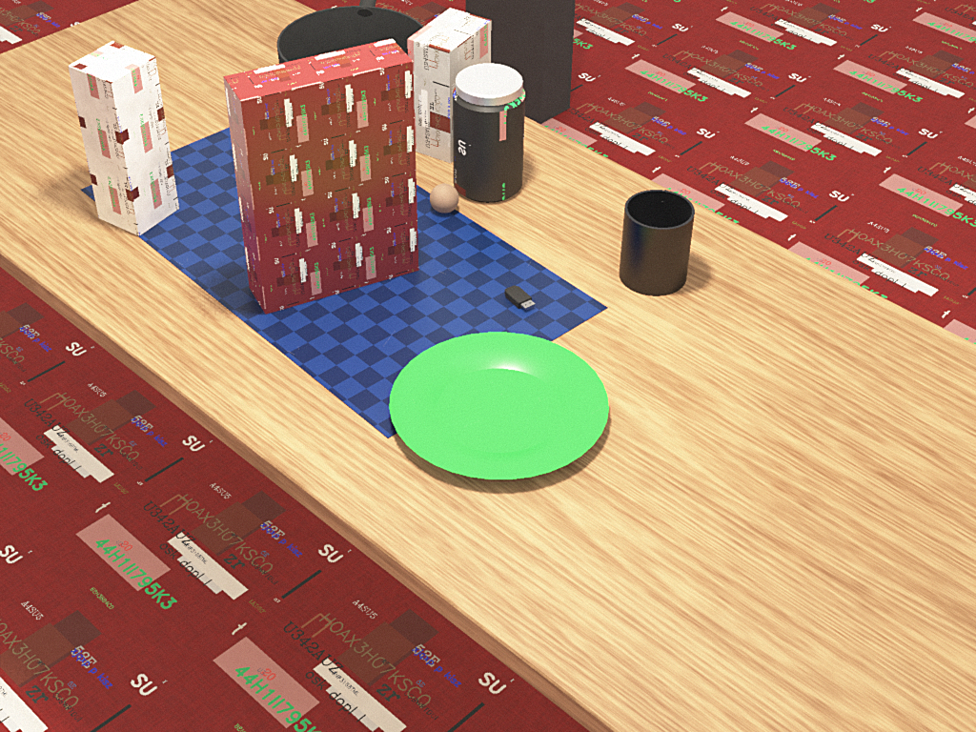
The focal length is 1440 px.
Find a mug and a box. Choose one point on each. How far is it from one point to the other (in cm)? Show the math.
Mug: pixel (656, 249), depth ≈ 162.0 cm
Box: pixel (125, 136), depth ≈ 165.6 cm
Offset across the image ≈ 62.1 cm
Depth offset = 165.6 - 162.0 = 3.6 cm
Distance = √(offset across the image² + depth offset²) = √(62.1² + 3.6²) = 62.2 cm
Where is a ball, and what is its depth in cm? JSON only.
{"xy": [444, 198], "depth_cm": 175.9}
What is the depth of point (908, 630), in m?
1.295
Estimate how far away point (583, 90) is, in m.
3.262
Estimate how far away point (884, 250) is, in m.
2.804
